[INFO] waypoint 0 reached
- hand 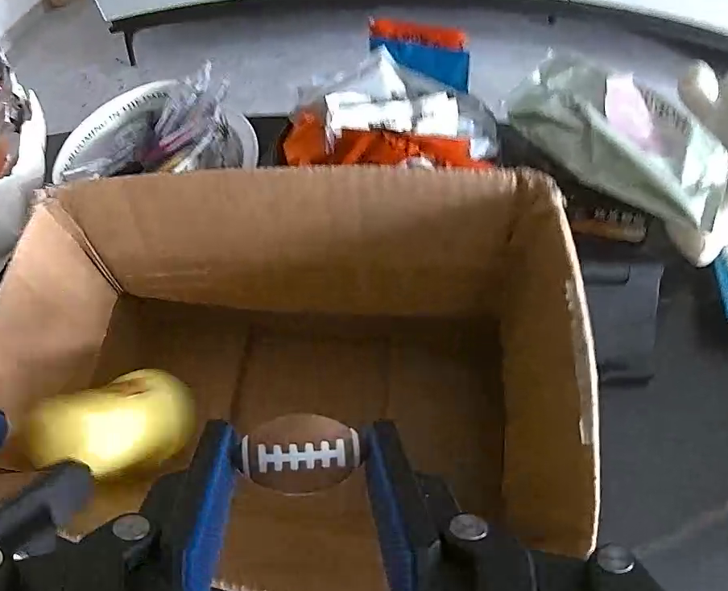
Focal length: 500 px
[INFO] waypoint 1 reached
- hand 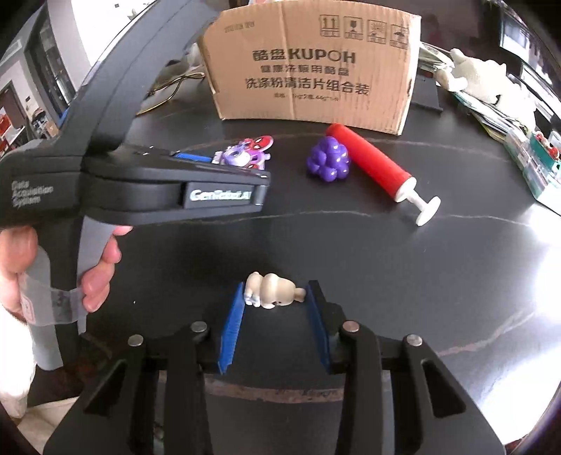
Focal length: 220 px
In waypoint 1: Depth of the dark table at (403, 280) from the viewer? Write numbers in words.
five inches

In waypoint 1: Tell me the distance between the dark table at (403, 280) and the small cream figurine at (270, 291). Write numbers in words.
four inches

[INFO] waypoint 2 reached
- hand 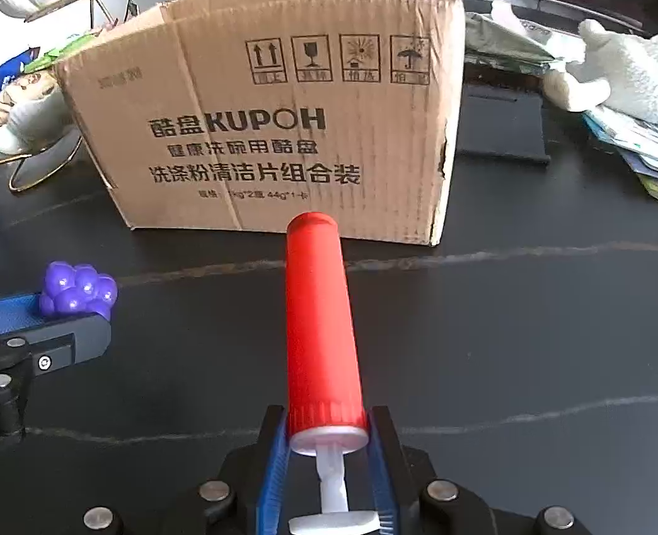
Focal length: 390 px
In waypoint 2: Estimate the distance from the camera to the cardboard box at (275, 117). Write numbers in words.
seven inches

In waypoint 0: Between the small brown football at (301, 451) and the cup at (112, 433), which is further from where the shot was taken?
the cup

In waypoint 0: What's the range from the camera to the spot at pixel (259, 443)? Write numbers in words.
four inches

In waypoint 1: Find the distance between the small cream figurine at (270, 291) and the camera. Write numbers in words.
four inches

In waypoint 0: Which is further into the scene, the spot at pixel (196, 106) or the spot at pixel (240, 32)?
the spot at pixel (240, 32)

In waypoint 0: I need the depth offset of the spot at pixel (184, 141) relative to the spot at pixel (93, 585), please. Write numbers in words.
eleven inches

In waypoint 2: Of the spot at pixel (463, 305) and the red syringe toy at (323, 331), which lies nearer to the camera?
the red syringe toy at (323, 331)

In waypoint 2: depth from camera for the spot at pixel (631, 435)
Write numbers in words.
six inches

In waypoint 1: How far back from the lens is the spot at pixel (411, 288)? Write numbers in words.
five inches

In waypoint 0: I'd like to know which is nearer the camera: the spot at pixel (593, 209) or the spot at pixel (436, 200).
the spot at pixel (436, 200)

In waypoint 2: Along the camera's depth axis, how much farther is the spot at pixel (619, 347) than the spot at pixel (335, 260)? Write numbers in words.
one inch

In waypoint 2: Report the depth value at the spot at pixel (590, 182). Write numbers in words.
eleven inches

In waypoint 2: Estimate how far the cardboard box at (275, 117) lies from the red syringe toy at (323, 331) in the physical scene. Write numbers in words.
five inches

